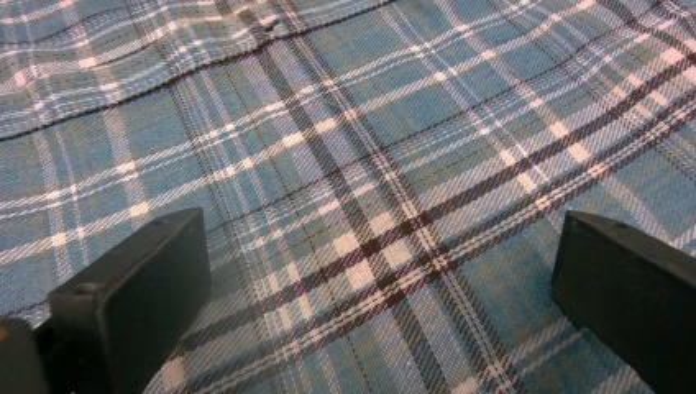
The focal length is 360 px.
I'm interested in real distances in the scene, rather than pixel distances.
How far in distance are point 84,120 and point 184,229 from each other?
78mm

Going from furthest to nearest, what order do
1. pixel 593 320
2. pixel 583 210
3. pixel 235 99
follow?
pixel 235 99, pixel 583 210, pixel 593 320

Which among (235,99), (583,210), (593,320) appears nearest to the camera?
(593,320)

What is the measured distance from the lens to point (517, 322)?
3.48 inches

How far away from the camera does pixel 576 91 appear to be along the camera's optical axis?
0.12m

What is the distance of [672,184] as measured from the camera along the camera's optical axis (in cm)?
10.4

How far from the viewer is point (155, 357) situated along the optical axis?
0.06 m

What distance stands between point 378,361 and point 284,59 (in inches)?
4.06

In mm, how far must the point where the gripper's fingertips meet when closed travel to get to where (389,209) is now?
10

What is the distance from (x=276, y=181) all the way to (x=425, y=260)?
49 millimetres

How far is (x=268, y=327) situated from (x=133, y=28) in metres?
0.12

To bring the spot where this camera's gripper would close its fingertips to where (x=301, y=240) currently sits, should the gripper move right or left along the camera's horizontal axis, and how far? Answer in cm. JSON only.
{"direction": "left", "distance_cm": 2.2}

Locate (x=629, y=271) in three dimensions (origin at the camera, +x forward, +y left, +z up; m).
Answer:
(0.063, -0.050, -0.013)

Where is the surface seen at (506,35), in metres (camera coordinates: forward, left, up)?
(0.134, -0.060, 0.061)

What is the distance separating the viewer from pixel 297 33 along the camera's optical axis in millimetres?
133

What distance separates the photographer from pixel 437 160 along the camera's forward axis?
11.0 cm

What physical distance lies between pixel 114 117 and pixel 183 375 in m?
0.09

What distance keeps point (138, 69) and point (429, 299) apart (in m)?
0.12

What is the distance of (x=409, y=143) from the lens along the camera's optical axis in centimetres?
11.3

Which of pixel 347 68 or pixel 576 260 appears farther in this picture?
pixel 347 68

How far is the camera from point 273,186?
107 millimetres

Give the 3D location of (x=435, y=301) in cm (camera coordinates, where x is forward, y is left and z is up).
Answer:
(9.1, -2.3, -2.7)

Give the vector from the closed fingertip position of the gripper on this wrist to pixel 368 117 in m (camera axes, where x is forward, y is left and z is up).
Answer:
(0.005, 0.002, 0.033)

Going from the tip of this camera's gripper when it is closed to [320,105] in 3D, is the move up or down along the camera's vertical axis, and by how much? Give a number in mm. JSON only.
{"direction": "up", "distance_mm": 37}

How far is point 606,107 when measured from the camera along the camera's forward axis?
0.385 feet

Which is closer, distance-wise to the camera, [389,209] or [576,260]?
[576,260]

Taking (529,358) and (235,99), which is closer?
(529,358)
